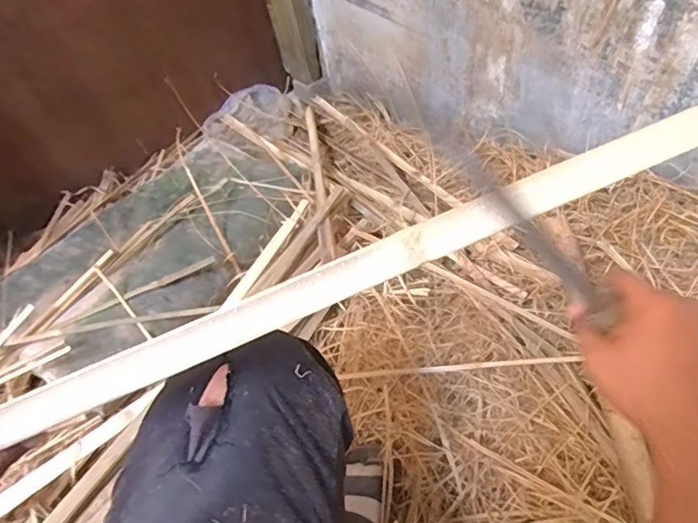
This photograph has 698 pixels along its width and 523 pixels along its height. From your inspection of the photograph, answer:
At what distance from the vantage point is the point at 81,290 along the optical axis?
944 mm

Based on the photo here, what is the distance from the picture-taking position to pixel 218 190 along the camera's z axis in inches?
42.55

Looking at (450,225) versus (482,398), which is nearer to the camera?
(450,225)

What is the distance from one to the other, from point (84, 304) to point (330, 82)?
0.810 m

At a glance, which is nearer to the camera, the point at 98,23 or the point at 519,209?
the point at 519,209

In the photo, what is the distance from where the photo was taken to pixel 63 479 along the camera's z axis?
82.2 centimetres

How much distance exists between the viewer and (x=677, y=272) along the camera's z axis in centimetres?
65.3

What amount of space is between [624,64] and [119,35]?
40.71 inches

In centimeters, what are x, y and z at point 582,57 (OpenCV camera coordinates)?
(37.4, -32.4, 74.3)

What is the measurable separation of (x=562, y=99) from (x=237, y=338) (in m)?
0.725

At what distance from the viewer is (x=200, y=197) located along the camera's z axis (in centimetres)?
103.7

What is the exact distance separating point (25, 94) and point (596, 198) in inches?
44.72

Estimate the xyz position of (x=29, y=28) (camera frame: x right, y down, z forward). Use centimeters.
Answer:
(-57.9, -43.0, 103.9)

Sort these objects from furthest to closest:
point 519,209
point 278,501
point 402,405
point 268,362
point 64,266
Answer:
point 64,266 → point 402,405 → point 268,362 → point 278,501 → point 519,209

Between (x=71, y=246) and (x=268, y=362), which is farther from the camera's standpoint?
(x=71, y=246)

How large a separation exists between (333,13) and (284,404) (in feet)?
3.409

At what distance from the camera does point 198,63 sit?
134.7 centimetres

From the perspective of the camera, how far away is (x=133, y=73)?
124.8 centimetres

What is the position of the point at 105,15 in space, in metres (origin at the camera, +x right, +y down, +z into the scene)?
(-0.486, -0.505, 1.127)

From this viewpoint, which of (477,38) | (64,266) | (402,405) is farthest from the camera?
(64,266)

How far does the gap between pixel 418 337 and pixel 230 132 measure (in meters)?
0.792

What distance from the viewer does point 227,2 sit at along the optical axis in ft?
4.293

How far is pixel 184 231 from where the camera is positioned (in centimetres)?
101.0
